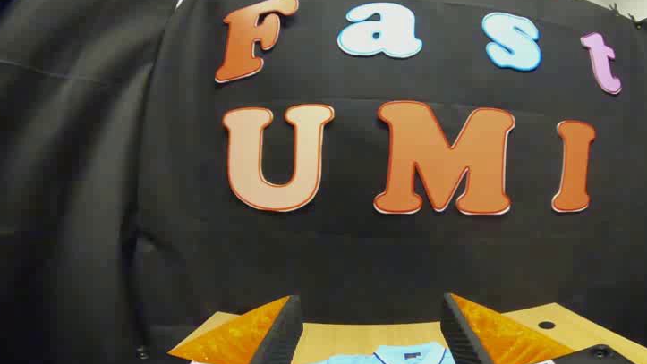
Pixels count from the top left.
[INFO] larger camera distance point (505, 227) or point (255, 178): point (255, 178)
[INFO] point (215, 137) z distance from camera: 31.9 inches
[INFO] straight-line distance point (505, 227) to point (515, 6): 32.6 inches
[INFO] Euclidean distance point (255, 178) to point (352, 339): 22.3 inches
